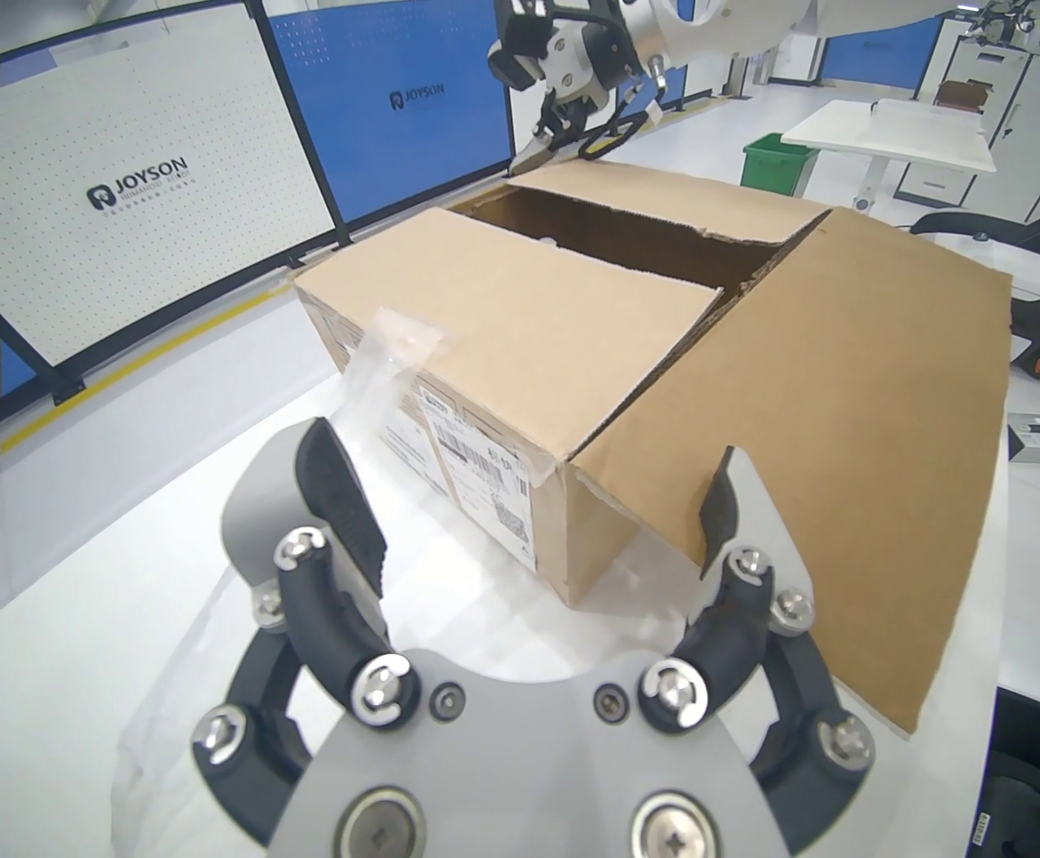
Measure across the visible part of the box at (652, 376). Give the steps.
Physical size ≈ 30.8 cm
Edge pixels: (569, 603), (724, 184)
Size in pixels = √((724 − 569)² + (603 − 184)²) = 447 px
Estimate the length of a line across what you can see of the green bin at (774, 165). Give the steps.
Physical size ≈ 26.5 cm
Edge pixels: (745, 156), (811, 170)
Size in pixels = √((811 − 745)² + (170 − 156)²) = 67 px
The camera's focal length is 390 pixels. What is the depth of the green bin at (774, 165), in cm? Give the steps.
Distance from the camera = focal length × physical size / size in pixels = 390 × 26.5 / 67 = 154.3 cm
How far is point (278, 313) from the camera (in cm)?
183.3
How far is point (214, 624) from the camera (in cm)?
26.6
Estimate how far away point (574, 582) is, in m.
0.232
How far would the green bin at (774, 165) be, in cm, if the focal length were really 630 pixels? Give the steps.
Distance from the camera = focal length × physical size / size in pixels = 630 × 26.5 / 67 = 249.2 cm
